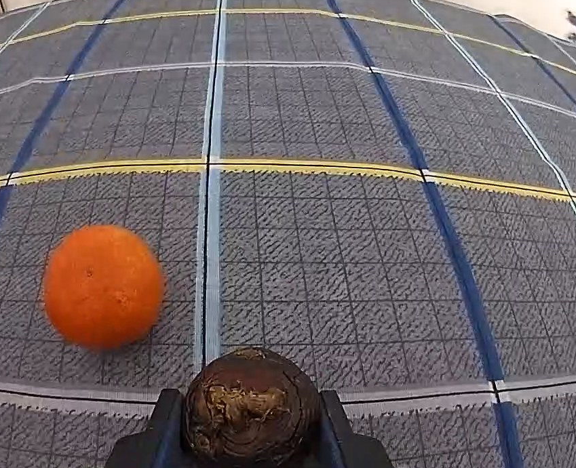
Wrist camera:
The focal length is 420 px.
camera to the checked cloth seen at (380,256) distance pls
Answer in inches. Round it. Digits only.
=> 6
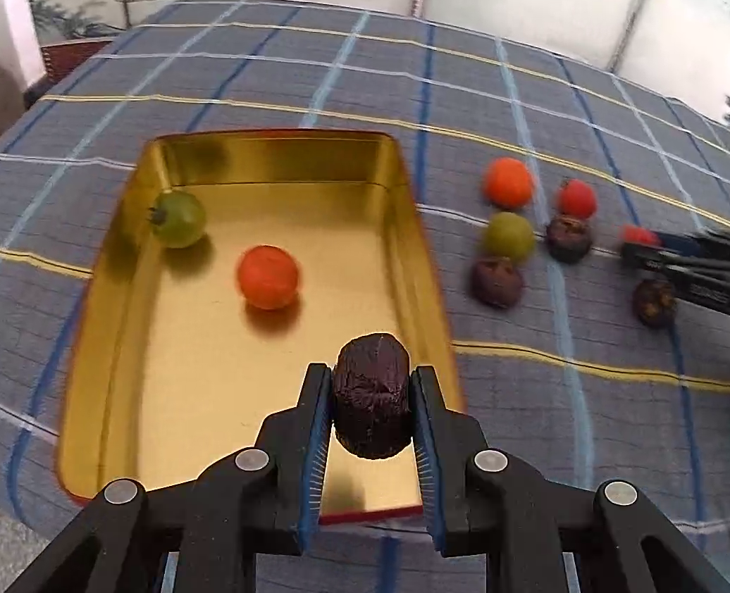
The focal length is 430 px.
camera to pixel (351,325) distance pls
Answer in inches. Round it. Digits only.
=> 10
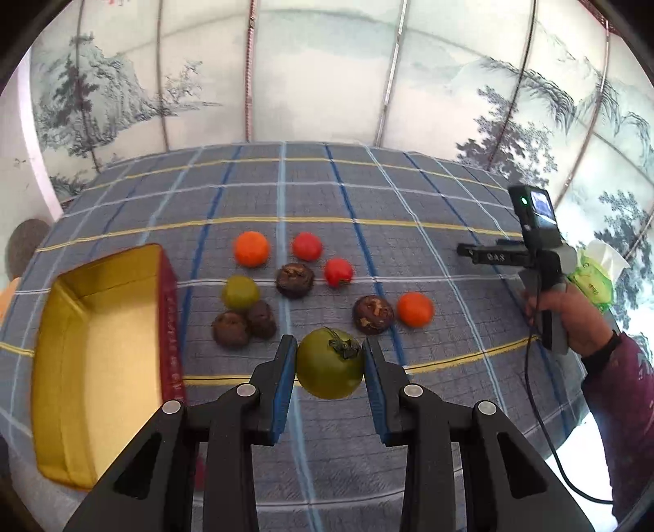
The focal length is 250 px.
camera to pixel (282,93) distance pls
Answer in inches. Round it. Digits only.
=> 27
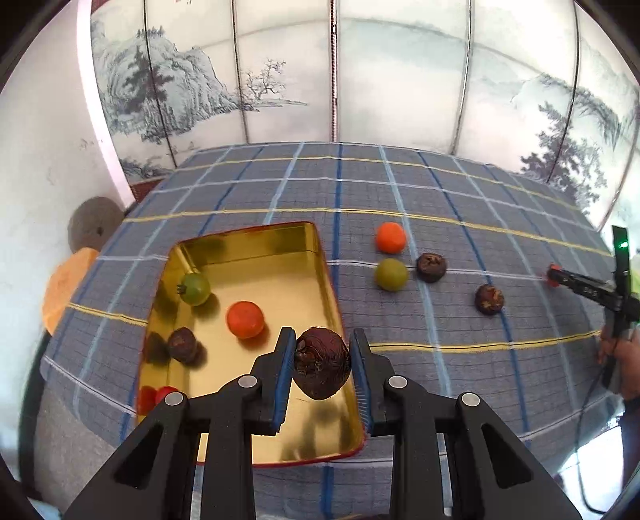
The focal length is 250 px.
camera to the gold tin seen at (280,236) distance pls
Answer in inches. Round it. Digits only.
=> 11
